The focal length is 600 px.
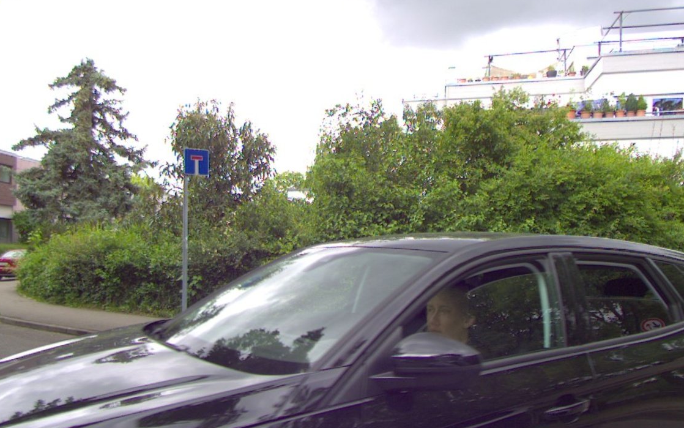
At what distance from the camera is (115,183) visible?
21374mm

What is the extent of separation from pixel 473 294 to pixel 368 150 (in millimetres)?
9796

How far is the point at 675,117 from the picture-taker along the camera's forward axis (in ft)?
61.9

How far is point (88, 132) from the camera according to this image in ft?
69.2

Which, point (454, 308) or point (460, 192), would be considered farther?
point (460, 192)

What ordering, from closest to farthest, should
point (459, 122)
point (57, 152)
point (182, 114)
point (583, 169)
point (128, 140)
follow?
point (583, 169), point (459, 122), point (182, 114), point (57, 152), point (128, 140)

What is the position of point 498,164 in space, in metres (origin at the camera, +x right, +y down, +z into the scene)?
(2.86, -0.85, 11.34)

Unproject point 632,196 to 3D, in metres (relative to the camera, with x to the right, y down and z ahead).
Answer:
(5.15, -0.27, 11.16)

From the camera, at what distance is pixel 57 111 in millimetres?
23446

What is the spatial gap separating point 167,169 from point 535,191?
8.77 metres

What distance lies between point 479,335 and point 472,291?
3.70 ft

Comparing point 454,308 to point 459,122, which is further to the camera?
point 459,122

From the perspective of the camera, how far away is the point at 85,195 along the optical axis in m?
21.1

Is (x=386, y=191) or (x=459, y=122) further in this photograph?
(x=459, y=122)

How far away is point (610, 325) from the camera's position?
2.73 m

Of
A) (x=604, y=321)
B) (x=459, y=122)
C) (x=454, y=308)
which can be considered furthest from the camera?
(x=459, y=122)

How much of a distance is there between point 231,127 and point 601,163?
765cm

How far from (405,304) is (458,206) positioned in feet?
25.3

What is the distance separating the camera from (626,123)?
1902 centimetres

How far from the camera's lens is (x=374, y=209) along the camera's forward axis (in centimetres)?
1087

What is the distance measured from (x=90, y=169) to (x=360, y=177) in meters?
14.2

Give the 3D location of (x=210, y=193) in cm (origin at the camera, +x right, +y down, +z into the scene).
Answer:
(-294, -42, 1332)

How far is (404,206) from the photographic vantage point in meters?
10.8
